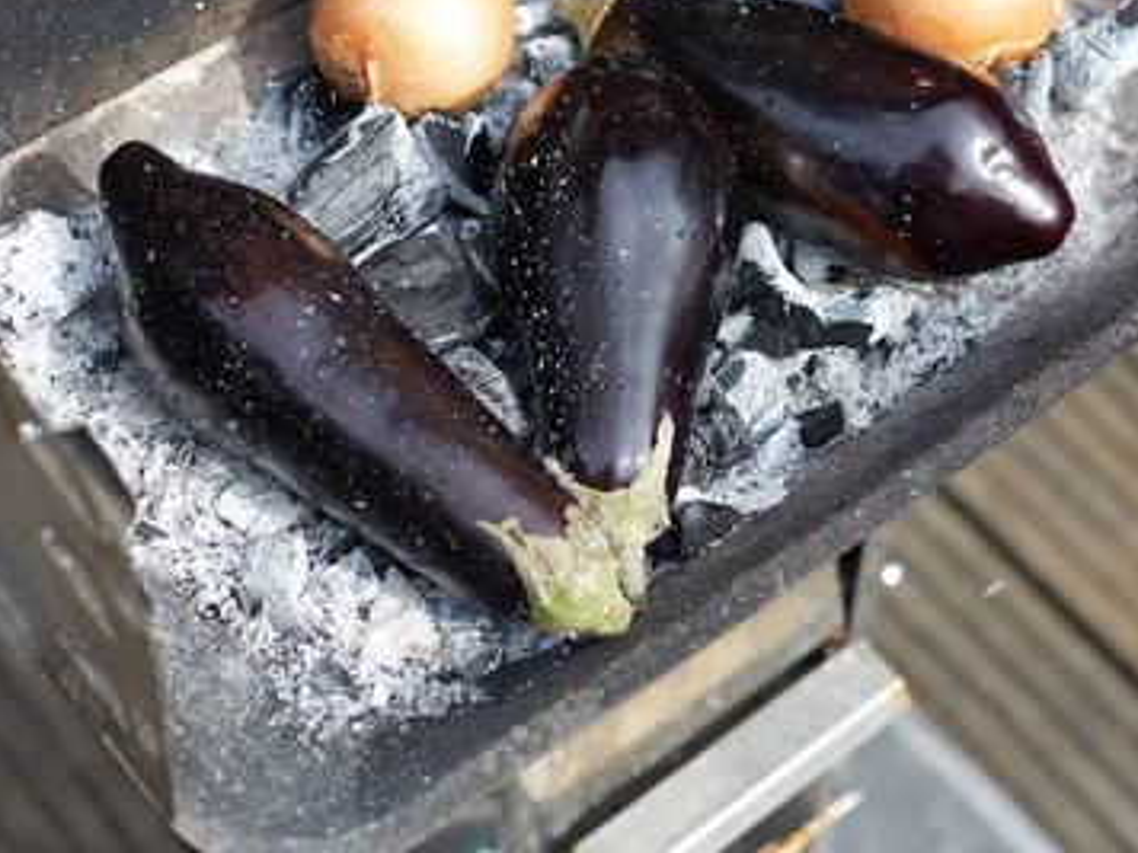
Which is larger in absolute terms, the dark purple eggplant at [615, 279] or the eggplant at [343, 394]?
eggplant

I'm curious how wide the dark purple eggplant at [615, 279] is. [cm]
7.4

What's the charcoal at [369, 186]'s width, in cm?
4.3

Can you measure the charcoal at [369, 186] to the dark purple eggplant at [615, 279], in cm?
11.3

